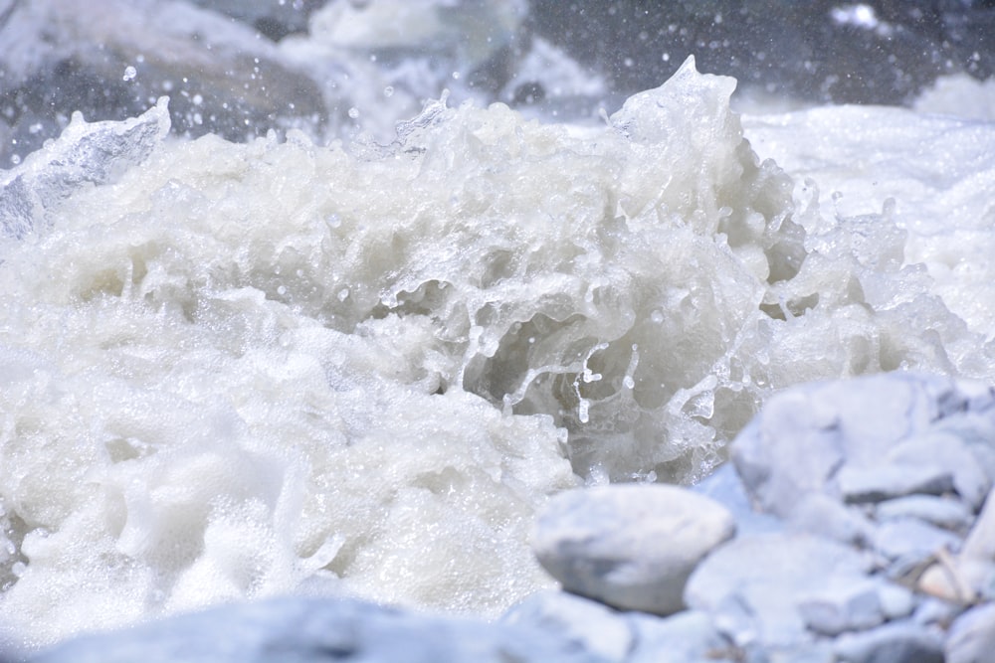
Operator: Give me the depth of the rock at (630, 542).
Robot: ~156 centimeters
Operator: Judging from the image, how far is the gray rock at (857, 438) from the rock at (630, 542)?
Robot: ~25 centimeters
Operator: Quick sanity check: the gray rock at (857, 438) more than 200 centimeters out from the camera? True or false?
Robot: False
Operator: Depth to the spot at (871, 419), please.
Robot: ~156 centimeters
Operator: what is distance of the spot at (897, 427) to the camera
Robot: ~155 centimeters
Operator: what depth is the spot at (817, 554) at
Robot: ~150 centimeters
Operator: Tell me the distance from the viewpoint to the spot at (908, 536).
Robot: ~148 centimeters
Operator: Estimate the real-world distance between the spot at (908, 536) and the spot at (871, 419).
Robot: ~14 centimeters
